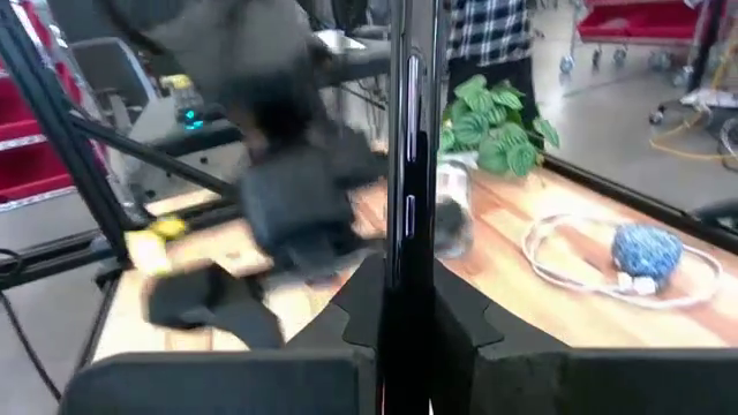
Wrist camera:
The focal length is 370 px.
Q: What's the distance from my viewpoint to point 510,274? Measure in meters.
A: 0.466 m
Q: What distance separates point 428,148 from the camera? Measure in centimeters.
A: 7.9 cm
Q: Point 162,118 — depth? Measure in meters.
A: 1.173 m
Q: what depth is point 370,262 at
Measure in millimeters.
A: 94 mm
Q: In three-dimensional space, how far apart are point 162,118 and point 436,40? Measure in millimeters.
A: 1314 mm
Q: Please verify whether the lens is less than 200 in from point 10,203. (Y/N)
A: Y
